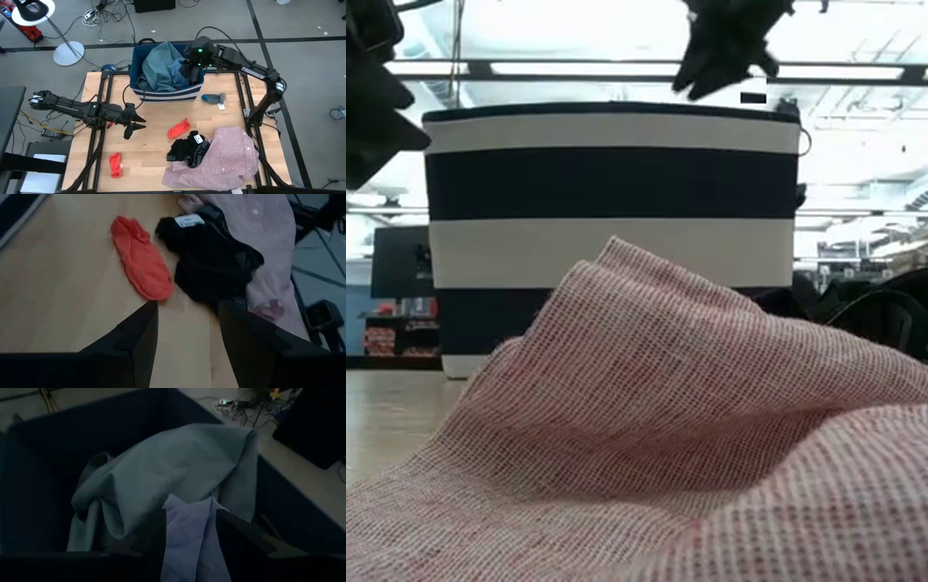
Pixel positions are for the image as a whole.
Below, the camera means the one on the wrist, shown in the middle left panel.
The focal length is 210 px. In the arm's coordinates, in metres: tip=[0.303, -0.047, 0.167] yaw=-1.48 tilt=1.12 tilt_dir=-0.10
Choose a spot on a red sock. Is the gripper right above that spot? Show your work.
Red sock: at (140, 258)
Where the gripper would land: (124, 387)
Gap right in the picture ≈ -0.006 m, after correcting for the viewing angle (in raw pixels, the point is right of the landing spot)
Gap up in the picture ≈ 0.175 m
Picture right, in the arm's axes = (cos(yaw), sin(yaw)) = (cos(-1.48), sin(-1.48)) = (0.091, -0.996)
Picture up, in the arm's axes = (-sin(yaw), cos(yaw)) = (0.996, 0.091)
Move = gap right × picture right + gap up × picture up = -0.006 × (0.091, -0.996) + 0.175 × (0.996, 0.091) = (0.174, 0.022) m
New position = tip + move = (0.303, -0.047) + (0.174, 0.022) = (0.477, -0.025) m
Length of the move = √(0.174² + 0.022²) = 0.175 m
Lined up (within 0.02 m)? 0.175 ≥ 0.02, so no
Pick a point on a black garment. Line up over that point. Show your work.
Black garment: at (211, 258)
Where the gripper would land: (124, 387)
Gap right in the picture ≈ 0.107 m
Gap up in the picture ≈ 0.193 m
Picture right, in the arm's axes = (cos(yaw), sin(yaw)) = (cos(-1.48), sin(-1.48)) = (0.091, -0.996)
Picture up, in the arm's axes = (-sin(yaw), cos(yaw)) = (0.996, 0.091)
Move = gap right × picture right + gap up × picture up = 0.107 × (0.091, -0.996) + 0.193 × (0.996, 0.091) = (0.202, -0.089) m
New position = tip + move = (0.303, -0.047) + (0.202, -0.089) = (0.505, -0.136) m
Length of the move = √(0.202² + (-0.089)²) = 0.221 m
Lined up before the move (within 0.02 m)? 0.221 ≥ 0.02, so no
